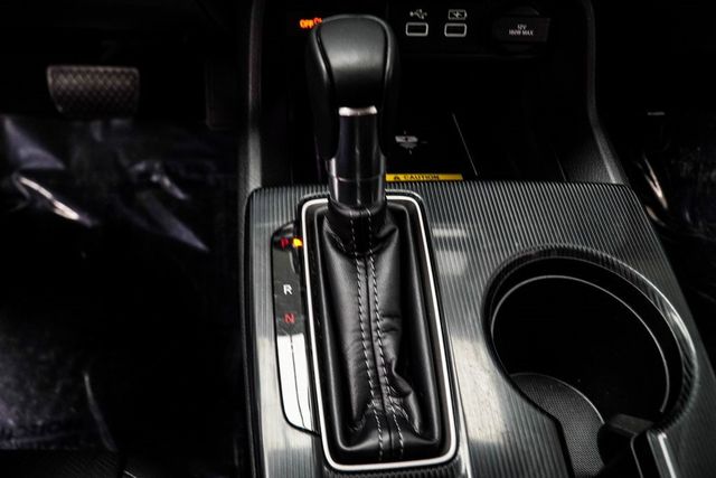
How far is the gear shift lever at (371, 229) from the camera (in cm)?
28.2
